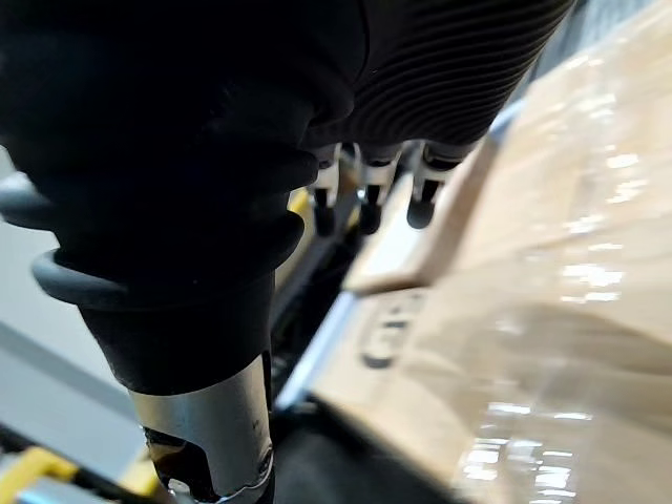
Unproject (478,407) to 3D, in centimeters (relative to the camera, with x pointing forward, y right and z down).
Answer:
(12.5, 5.8, 5.5)

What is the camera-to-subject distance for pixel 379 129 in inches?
3.03

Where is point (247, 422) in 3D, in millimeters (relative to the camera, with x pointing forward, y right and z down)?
(82, -21, 40)

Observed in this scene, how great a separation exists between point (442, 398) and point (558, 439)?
0.045m

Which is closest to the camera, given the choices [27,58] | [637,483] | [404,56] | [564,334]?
[27,58]

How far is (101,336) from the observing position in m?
0.063

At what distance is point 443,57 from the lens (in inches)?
2.20

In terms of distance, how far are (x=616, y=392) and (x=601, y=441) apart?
0.016 meters

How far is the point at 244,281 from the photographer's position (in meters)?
0.060

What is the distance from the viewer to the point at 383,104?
0.068m

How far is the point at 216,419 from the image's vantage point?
0.250 feet

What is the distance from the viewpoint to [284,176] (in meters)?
0.055

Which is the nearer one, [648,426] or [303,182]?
[303,182]

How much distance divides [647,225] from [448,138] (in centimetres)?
9.8

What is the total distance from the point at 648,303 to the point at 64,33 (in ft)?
0.505

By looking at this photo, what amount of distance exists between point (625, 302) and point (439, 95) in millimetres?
101

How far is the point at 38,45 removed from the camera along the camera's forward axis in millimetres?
35

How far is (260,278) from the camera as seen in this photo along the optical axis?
0.064 metres

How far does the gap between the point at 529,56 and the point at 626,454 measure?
0.339 ft

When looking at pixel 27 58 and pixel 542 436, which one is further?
pixel 542 436

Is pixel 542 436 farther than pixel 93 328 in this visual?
Yes

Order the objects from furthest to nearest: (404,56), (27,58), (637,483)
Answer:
(637,483), (404,56), (27,58)

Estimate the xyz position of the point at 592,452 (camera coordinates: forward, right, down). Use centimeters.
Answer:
(9.2, 7.6, 5.4)
